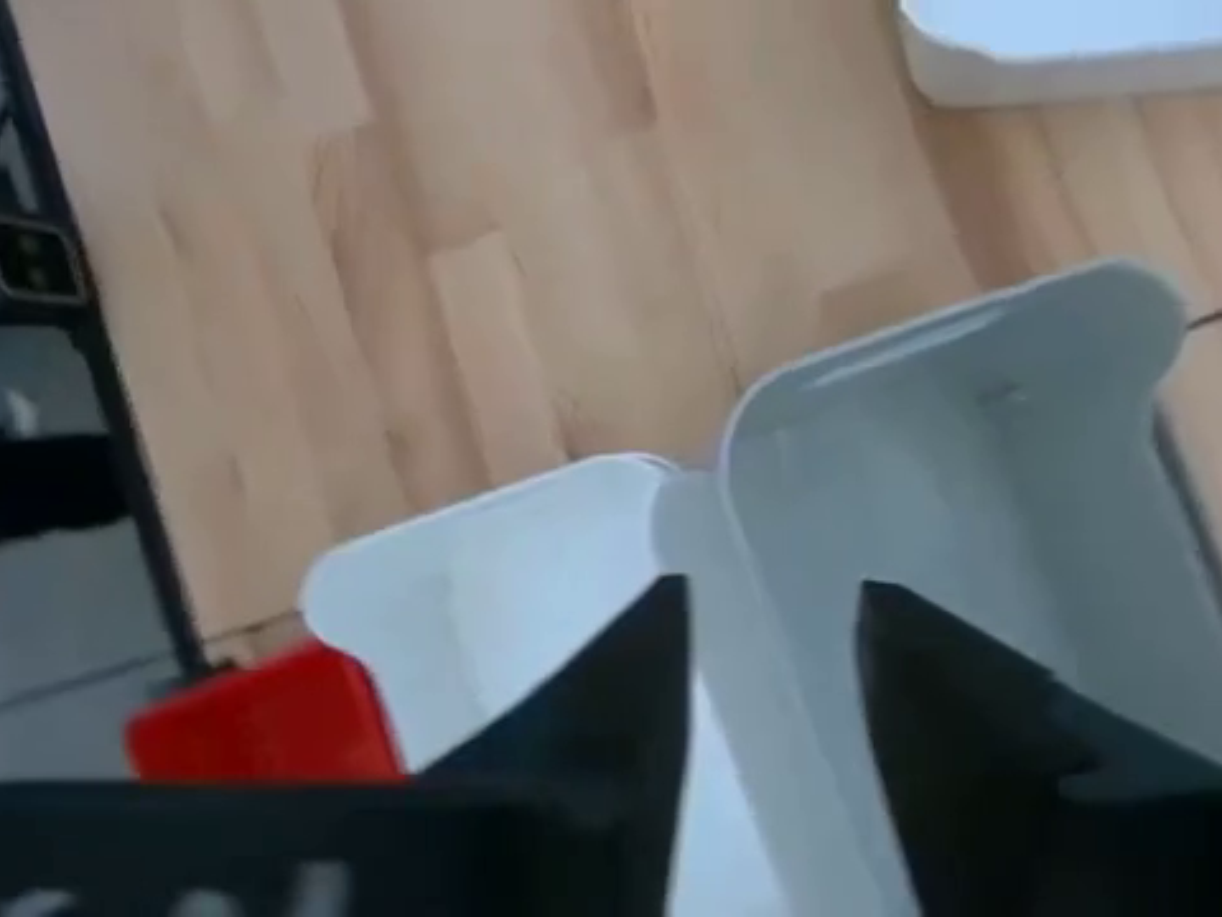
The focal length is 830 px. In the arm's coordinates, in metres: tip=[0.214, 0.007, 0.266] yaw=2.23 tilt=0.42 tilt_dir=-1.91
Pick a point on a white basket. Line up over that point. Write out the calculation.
White basket: at (940, 467)
Spot straight below the gripper: (866, 500)
Gap right in the picture ≈ 0.030 m
Gap up in the picture ≈ 0.014 m
Picture right, in the arm's axes = (cos(yaw), sin(yaw)) = (cos(2.23), sin(2.23)) = (-0.612, 0.790)
Picture up, in the arm's axes = (-sin(yaw), cos(yaw)) = (-0.790, -0.612)
Move = gap right · picture right + gap up · picture up = 0.030 · (-0.612, 0.790) + 0.014 · (-0.790, -0.612) = (-0.029, 0.015) m
New position = tip + move = (0.214, 0.007) + (-0.029, 0.015) = (0.185, 0.022) m
Distance to move = √((-0.029)² + 0.015²) = 0.033 m
Lined up before the move (within 0.02 m)? 0.033 ≥ 0.02, so no
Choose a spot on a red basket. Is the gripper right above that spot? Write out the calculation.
Red basket: at (278, 724)
Spot straight below the gripper: (866, 500)
Gap right in the picture ≈ -0.271 m
Gap up in the picture ≈ -0.109 m
Picture right, in the arm's axes = (cos(yaw), sin(yaw)) = (cos(2.23), sin(2.23)) = (-0.612, 0.790)
Picture up, in the arm's axes = (-sin(yaw), cos(yaw)) = (-0.790, -0.612)
Move = gap right · picture right + gap up · picture up = -0.271 · (-0.612, 0.790) + (-0.109) · (-0.790, -0.612) = (0.252, -0.147) m
New position = tip + move = (0.214, 0.007) + (0.252, -0.147) = (0.466, -0.140) m
Distance to move = √(0.252² + (-0.147)²) = 0.292 m
Lined up (within 0.02 m)? 0.292 ≥ 0.02, so no
